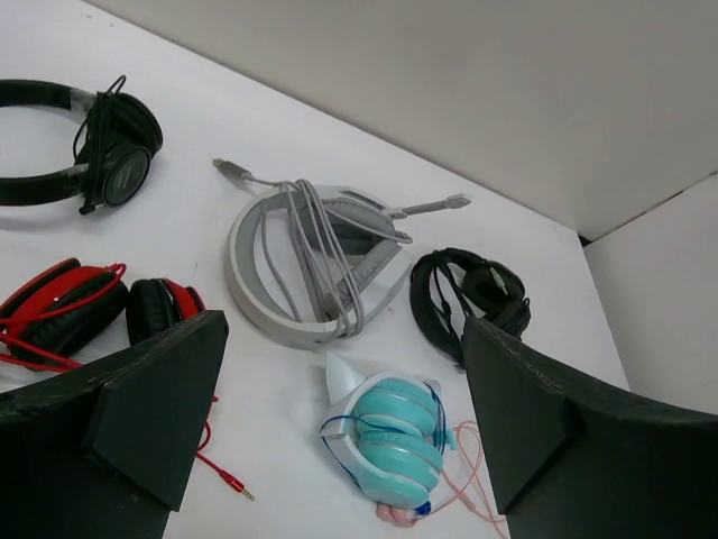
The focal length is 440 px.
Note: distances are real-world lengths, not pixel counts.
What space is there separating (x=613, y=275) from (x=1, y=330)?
1.021m

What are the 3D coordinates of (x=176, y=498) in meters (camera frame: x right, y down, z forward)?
(-0.048, 0.059, 0.114)

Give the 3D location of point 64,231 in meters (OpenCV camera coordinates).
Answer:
(-0.267, -0.038, 0.395)

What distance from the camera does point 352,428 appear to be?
0.406 metres

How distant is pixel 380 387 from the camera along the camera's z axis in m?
0.434

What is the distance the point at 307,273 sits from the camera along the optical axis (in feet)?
1.688

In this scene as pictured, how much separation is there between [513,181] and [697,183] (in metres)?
0.356

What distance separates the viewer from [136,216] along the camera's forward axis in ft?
1.438

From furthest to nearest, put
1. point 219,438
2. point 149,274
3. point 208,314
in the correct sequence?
point 149,274, point 219,438, point 208,314

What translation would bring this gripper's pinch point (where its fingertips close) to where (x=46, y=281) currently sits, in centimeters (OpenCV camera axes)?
(-20.9, -1.1, 15.0)

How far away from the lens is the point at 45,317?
0.285 meters

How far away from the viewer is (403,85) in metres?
0.642

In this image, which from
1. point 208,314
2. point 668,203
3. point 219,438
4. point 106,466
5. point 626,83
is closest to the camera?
point 106,466

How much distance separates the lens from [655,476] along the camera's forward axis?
5.6 centimetres

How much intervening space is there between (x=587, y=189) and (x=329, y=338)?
0.663 meters

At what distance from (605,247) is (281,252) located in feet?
2.575

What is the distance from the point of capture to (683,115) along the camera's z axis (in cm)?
69.4

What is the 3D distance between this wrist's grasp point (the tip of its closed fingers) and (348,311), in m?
0.301

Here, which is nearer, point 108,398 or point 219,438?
point 108,398

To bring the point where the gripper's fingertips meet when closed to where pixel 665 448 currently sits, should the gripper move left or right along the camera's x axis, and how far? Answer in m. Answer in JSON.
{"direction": "right", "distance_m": 0.042}

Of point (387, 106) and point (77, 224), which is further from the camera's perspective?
point (387, 106)

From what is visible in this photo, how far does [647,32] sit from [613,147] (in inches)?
8.47

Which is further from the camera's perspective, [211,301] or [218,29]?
[218,29]

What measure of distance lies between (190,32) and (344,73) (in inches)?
8.22

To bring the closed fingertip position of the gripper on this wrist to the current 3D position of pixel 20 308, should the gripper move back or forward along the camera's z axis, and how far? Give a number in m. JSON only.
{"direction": "forward", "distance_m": 0.138}

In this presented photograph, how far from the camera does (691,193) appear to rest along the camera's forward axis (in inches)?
33.00

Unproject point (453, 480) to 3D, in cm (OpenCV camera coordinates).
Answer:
(10.9, 23.8, 50.6)
